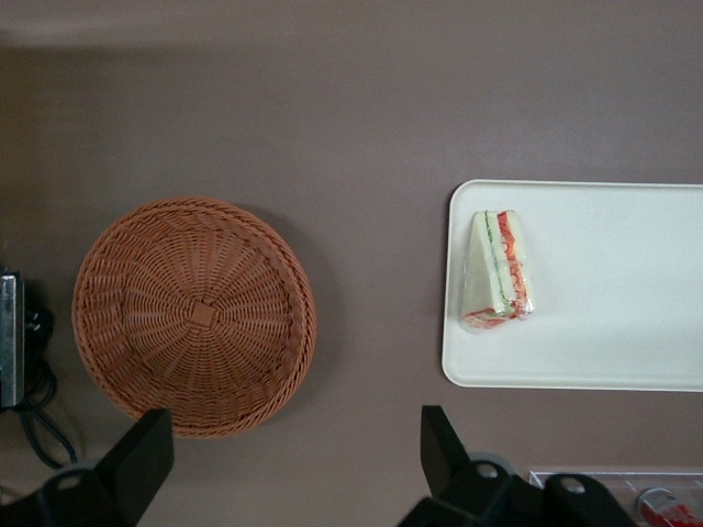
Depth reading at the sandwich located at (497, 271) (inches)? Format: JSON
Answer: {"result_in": 18.7}
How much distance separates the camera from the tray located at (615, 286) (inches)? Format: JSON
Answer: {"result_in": 21.4}
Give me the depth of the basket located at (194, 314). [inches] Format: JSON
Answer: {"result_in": 21.3}
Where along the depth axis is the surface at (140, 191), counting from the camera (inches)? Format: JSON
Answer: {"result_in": 21.2}
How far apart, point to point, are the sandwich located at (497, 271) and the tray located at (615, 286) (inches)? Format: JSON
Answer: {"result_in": 7.5}
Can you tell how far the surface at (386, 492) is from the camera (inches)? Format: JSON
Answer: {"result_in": 23.2}
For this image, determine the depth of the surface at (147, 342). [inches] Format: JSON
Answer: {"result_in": 21.6}
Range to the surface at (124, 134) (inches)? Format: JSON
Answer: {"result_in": 20.8}
